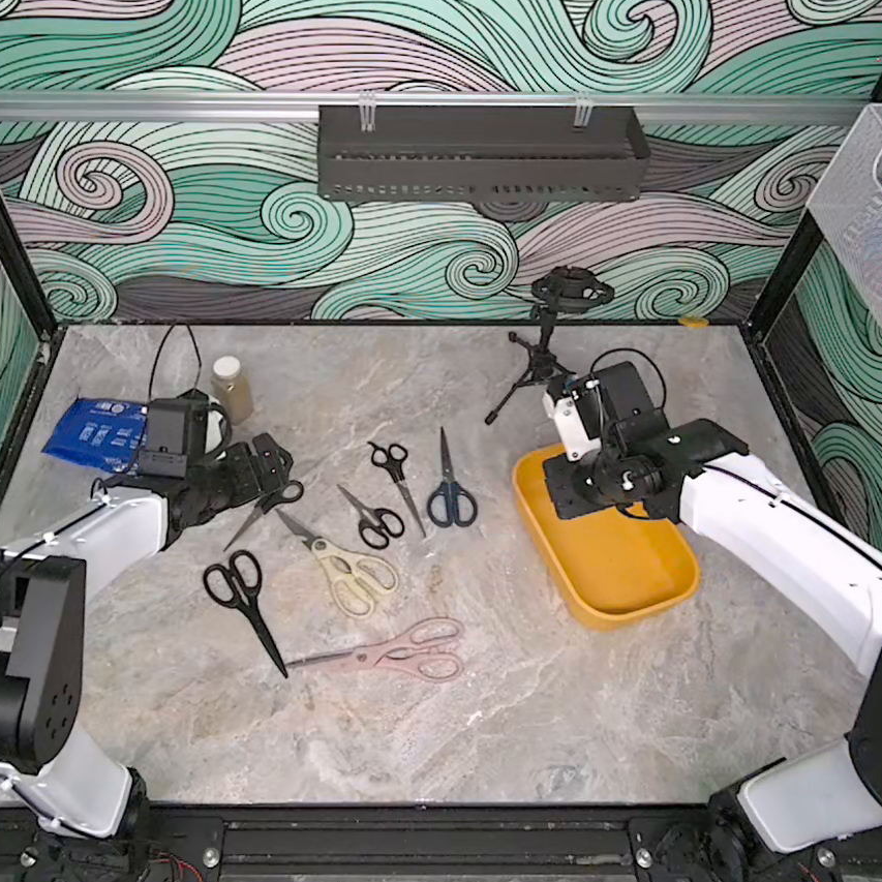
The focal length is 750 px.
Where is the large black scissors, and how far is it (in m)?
(237, 584), 0.940 m
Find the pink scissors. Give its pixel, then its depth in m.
(416, 650), 0.885 m
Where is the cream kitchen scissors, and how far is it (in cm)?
(353, 579), 93.8 cm
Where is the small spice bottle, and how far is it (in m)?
(234, 390), 1.048 m
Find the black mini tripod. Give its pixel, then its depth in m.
(567, 287), 0.886 m
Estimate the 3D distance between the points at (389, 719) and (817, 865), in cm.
44.3
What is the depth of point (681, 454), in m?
0.601
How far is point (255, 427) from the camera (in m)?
1.104
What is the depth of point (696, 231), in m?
1.150
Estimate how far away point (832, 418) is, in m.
1.096
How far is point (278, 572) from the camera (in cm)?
95.7
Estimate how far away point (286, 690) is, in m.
0.860
